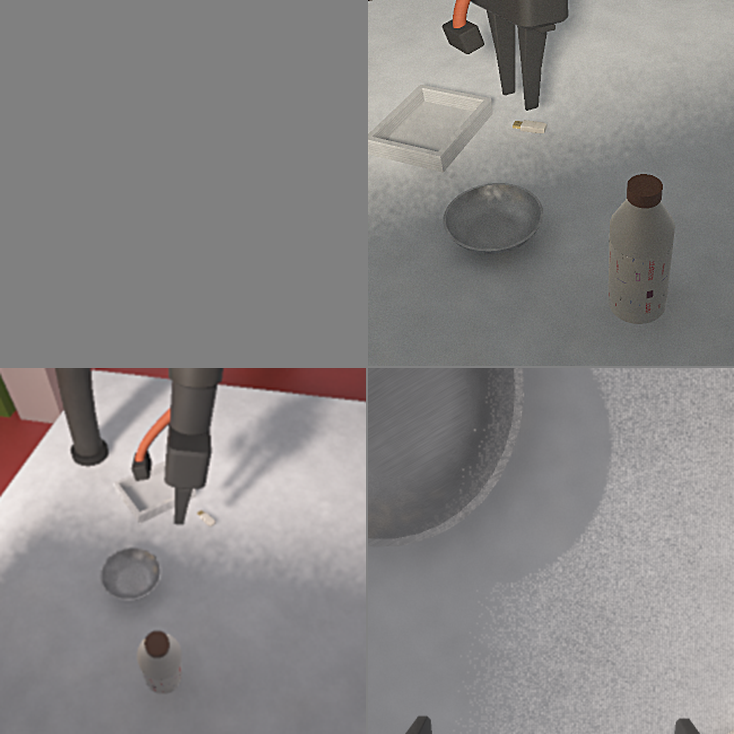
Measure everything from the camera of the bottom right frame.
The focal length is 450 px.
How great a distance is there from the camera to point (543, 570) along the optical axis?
189 millimetres

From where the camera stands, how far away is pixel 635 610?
187 millimetres

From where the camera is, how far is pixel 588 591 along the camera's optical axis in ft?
0.617

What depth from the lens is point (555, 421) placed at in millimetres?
180

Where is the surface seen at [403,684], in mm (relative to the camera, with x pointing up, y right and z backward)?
(-62, -69, -204)

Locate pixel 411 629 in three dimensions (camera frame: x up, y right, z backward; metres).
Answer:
(-0.036, -0.063, -0.199)

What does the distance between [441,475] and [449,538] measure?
0.088 ft

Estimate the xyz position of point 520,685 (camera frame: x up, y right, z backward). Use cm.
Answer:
(-6.0, -1.4, -19.7)

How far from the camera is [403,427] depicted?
183 mm

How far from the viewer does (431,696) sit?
0.203m

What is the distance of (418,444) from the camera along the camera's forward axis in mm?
183

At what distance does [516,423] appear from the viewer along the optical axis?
156 mm

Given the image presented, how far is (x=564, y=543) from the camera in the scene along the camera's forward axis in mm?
187
